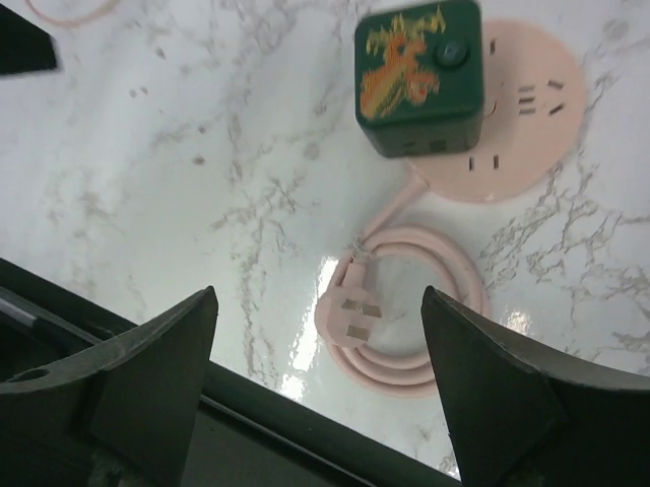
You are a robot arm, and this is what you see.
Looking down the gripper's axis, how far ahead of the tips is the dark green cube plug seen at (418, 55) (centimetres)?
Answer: 9.5 cm.
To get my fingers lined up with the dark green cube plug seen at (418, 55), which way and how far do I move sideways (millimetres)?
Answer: Right by 45 mm.
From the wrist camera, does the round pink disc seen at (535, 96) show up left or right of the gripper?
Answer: Right.
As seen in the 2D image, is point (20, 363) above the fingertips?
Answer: No.
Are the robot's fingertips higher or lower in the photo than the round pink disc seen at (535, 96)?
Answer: Lower.
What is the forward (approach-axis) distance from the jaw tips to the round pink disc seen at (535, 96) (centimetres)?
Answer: 11.6 cm.
